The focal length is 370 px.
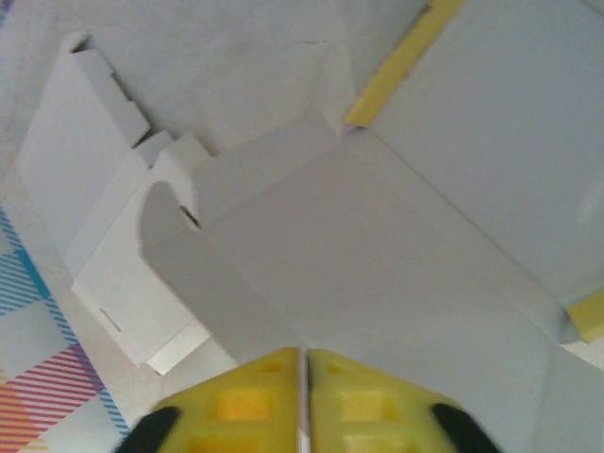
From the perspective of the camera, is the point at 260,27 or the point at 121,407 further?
the point at 121,407

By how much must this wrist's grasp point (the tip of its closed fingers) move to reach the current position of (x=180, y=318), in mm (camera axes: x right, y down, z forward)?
(-125, 61, 297)

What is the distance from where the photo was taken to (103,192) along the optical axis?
384 mm

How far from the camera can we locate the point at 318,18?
10.65 inches

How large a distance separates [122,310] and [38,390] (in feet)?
0.797

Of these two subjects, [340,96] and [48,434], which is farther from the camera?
[48,434]

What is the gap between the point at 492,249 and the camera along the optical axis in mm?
261

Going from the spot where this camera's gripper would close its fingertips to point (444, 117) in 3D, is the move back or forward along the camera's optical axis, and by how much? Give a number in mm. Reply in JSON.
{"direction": "forward", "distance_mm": 159}

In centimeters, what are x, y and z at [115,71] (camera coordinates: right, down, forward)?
(-18.4, -15.8, 37.1)

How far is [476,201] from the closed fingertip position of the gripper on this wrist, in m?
0.212

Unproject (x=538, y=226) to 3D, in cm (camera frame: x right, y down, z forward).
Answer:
(16.0, -0.1, 24.4)

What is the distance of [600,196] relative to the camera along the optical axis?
0.738ft

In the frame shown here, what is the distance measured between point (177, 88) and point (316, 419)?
0.344 m

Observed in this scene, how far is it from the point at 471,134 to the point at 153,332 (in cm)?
37.2

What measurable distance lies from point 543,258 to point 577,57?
0.124 meters

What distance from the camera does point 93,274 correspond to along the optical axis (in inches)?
16.67

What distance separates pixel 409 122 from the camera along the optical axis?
263mm

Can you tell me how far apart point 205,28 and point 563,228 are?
0.313 meters

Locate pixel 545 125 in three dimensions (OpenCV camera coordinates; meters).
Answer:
(0.154, -0.064, 0.228)

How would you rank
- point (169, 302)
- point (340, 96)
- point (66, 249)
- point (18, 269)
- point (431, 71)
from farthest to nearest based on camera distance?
point (18, 269) > point (66, 249) > point (169, 302) > point (340, 96) > point (431, 71)

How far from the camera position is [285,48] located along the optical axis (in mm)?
288

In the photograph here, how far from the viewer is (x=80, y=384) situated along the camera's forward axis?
571mm

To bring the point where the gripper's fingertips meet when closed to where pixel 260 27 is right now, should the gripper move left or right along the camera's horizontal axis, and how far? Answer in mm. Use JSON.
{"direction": "left", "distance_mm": 31}

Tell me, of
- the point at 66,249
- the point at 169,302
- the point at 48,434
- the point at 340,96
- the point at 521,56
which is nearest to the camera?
the point at 521,56

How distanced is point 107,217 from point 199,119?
0.490 feet

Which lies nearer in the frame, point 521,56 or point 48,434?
point 521,56

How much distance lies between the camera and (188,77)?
33.5cm
